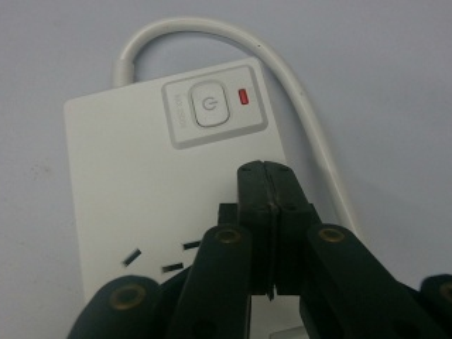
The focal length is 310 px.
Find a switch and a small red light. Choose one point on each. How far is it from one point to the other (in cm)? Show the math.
Switch: at (209, 102), depth ≈ 12.1 cm
Small red light: at (243, 95), depth ≈ 12.2 cm
Offset in the image plane ≈ 1.4 cm
Depth offset = 12.2 - 12.1 = 0.1 cm
Distance = √(offset in the image plane² + depth offset²) = √(1.4² + 0.1²) = 1.4 cm
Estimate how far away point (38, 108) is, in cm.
15.4
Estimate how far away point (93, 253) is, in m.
0.12
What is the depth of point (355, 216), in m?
0.12
